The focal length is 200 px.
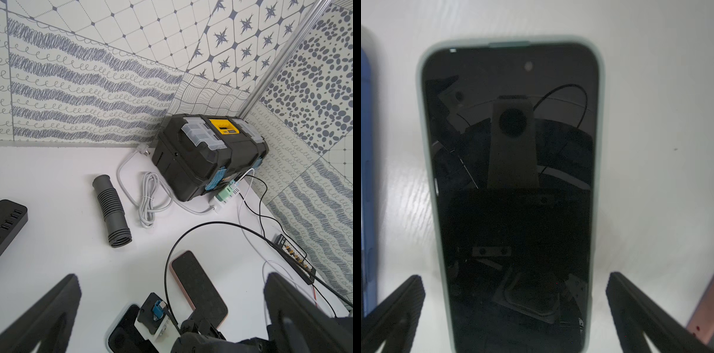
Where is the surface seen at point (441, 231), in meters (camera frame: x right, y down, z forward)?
(-0.046, 0.025, 0.090)

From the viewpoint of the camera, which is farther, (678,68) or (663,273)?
(663,273)

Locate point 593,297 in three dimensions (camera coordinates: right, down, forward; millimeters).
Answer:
(30, 63, 117)

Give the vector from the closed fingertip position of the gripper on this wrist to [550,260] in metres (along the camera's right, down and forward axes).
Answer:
(0.017, -0.011, 0.003)

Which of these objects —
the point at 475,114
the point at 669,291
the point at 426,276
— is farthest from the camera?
the point at 669,291

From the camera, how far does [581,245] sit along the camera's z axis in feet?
0.325

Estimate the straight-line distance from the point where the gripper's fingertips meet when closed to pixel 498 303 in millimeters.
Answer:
16

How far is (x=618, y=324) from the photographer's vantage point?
9.2 centimetres

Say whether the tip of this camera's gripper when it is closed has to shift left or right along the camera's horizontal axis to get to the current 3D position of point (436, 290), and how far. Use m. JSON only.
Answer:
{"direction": "left", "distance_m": 0.044}

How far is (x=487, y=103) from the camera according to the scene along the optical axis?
80mm

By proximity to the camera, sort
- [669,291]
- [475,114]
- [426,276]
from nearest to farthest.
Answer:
1. [475,114]
2. [426,276]
3. [669,291]

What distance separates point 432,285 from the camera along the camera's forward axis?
0.102 metres

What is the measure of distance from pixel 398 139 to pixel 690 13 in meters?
0.138

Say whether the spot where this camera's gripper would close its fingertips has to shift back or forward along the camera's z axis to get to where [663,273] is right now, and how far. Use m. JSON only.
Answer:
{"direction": "forward", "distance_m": 0.023}

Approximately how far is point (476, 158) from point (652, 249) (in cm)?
10.2

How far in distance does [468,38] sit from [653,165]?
0.334 feet

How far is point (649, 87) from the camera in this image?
9.6 centimetres

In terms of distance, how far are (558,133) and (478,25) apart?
5.4 centimetres

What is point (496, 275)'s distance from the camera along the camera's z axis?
98 millimetres

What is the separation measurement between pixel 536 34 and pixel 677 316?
15.9cm

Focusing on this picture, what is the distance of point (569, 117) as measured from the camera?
85mm

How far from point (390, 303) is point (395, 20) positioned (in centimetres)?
10.4

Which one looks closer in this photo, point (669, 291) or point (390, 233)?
point (390, 233)

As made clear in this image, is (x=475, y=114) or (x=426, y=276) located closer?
(x=475, y=114)

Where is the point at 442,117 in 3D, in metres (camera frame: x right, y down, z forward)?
(-0.040, -0.023, 0.078)

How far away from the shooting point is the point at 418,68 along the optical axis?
78 mm

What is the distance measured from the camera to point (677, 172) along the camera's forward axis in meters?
0.107
